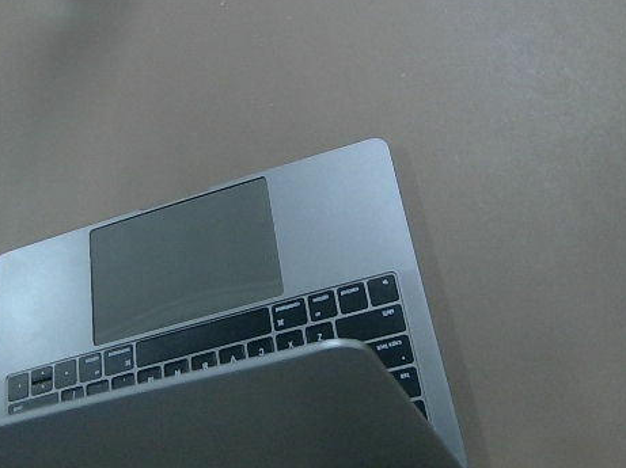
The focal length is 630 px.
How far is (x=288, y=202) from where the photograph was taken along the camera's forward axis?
410mm

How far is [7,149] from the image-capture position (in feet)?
1.695

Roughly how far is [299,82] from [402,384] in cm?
22.5

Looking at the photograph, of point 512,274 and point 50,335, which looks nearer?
point 512,274

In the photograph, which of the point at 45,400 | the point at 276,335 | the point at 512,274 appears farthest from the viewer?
the point at 45,400

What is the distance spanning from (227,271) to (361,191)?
0.101 m

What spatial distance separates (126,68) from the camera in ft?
1.654

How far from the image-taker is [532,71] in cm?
39.5

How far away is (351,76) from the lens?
1.432 ft

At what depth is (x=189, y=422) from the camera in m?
0.194

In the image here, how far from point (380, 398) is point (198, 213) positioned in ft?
0.860

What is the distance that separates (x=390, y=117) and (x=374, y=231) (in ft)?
0.275

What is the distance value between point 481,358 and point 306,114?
20.3cm

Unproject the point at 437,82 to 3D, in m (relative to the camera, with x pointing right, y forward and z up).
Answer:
(0.083, 0.414, 0.101)

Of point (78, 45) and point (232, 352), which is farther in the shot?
point (78, 45)

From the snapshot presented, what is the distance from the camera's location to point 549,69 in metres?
0.391

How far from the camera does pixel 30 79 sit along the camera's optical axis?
0.534 m

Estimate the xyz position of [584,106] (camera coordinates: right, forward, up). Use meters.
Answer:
(0.166, 0.377, 0.078)

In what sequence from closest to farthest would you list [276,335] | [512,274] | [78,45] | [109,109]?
[512,274]
[276,335]
[109,109]
[78,45]

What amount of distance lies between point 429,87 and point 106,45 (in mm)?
274

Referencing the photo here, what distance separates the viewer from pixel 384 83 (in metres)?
0.426

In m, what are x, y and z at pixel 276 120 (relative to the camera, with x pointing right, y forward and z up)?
(-0.026, 0.444, 0.081)
